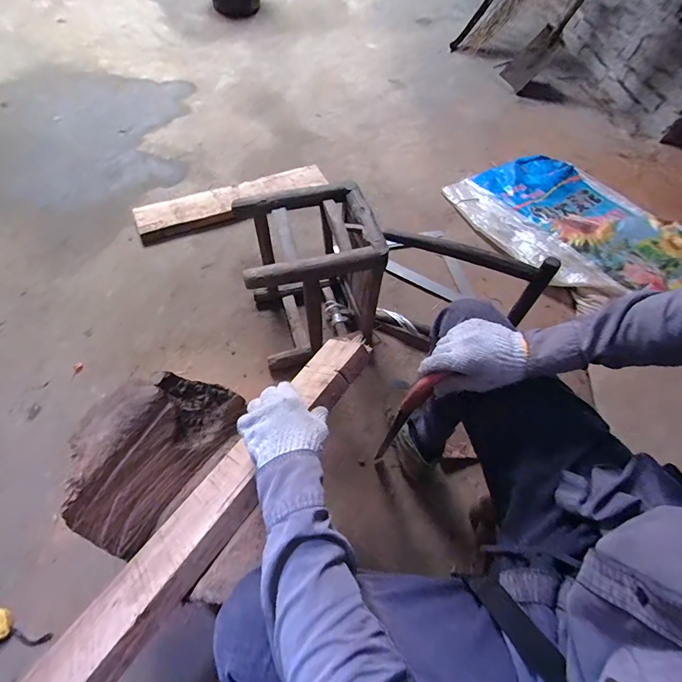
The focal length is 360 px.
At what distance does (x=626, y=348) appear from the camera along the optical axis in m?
0.42

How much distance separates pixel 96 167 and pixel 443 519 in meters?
1.76

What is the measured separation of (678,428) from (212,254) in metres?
1.30

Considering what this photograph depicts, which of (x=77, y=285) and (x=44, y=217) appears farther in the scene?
(x=44, y=217)

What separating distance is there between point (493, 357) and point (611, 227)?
1.06 m

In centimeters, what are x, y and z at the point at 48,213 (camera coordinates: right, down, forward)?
(-108.6, -47.3, 134.4)

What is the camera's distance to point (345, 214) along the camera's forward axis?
89.3 cm

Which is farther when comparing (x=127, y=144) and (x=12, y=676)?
(x=127, y=144)

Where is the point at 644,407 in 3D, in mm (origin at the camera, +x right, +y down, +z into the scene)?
(638, 140, 762)

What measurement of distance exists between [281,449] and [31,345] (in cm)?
99.5

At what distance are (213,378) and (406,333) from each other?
1.886 ft

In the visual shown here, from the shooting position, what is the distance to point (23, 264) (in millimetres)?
1188

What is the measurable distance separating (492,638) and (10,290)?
4.722 ft

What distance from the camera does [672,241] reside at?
3.860 ft

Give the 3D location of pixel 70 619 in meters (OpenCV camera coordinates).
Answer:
(-0.541, 0.557, 0.726)

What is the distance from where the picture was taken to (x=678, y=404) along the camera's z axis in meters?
0.72

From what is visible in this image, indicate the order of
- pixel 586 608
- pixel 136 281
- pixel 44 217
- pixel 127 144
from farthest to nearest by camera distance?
1. pixel 127 144
2. pixel 44 217
3. pixel 136 281
4. pixel 586 608

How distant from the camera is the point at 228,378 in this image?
101.1 cm

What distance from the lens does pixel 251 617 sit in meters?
0.35

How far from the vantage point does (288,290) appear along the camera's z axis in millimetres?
1093

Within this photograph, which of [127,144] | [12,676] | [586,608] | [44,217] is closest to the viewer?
[586,608]

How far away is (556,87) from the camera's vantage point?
67.14 inches

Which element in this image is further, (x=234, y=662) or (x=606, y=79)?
(x=606, y=79)
